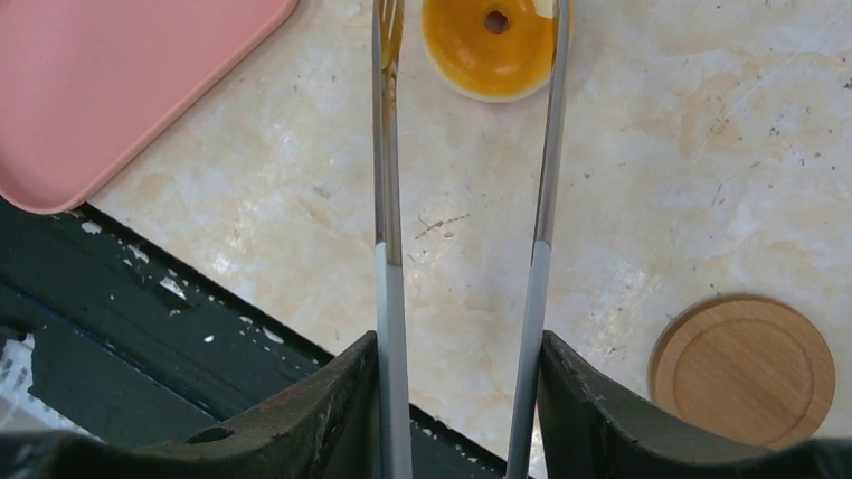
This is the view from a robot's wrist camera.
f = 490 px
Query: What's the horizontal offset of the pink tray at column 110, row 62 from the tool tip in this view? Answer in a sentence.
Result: Measured left/right from the fingertips, the pink tray at column 110, row 62 sits 0.198 m to the left.
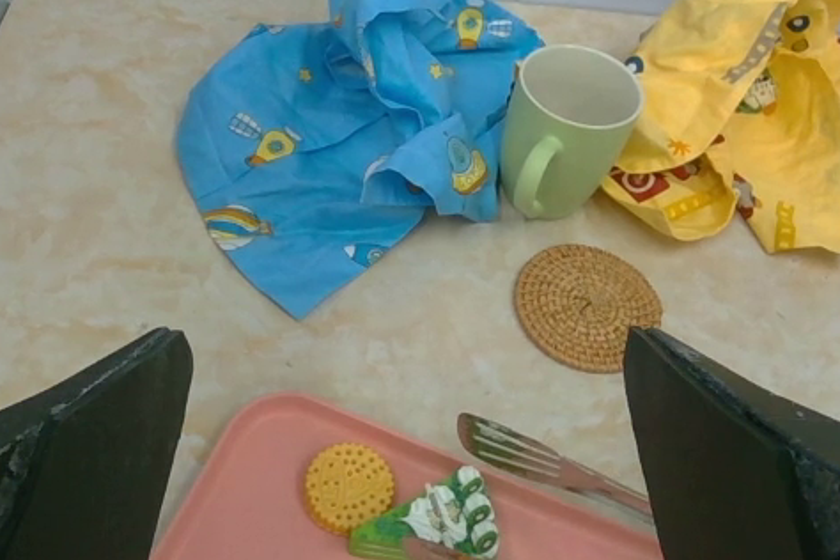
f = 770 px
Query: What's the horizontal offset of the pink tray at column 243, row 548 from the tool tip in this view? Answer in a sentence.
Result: Measured left/right from the fingertips, the pink tray at column 243, row 548 sits 0.080 m to the left.
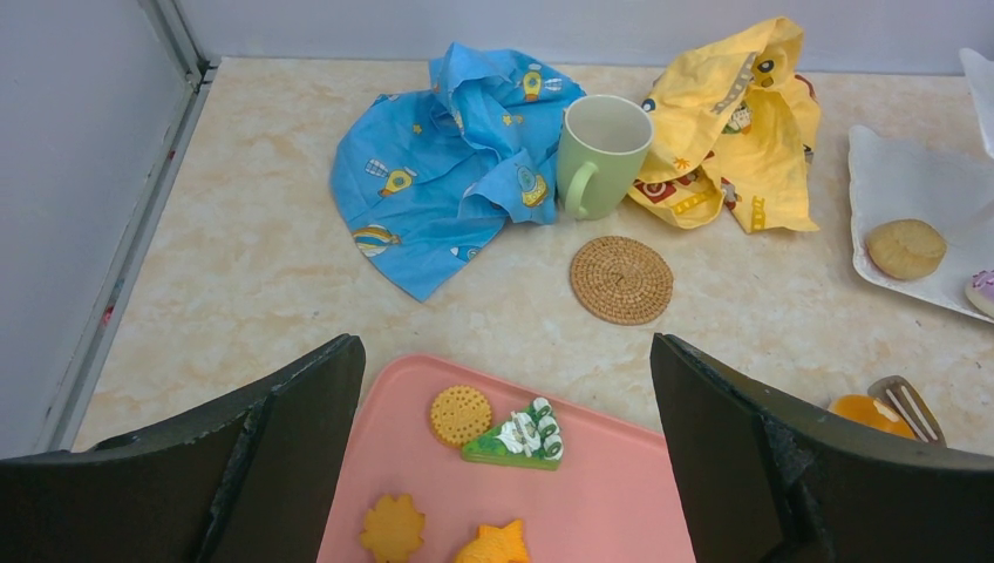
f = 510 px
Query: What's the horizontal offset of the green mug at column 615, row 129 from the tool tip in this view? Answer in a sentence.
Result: Measured left/right from the fingertips, the green mug at column 615, row 129 sits 0.106 m to the right.
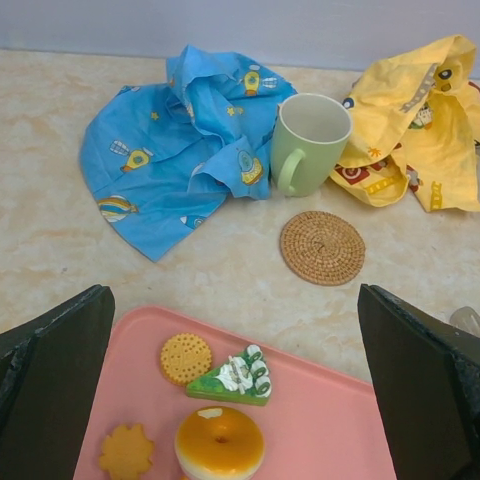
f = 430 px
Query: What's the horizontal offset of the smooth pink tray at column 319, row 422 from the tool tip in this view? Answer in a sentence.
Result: Measured left/right from the fingertips, the smooth pink tray at column 319, row 422 sits 0.076 m to the right.
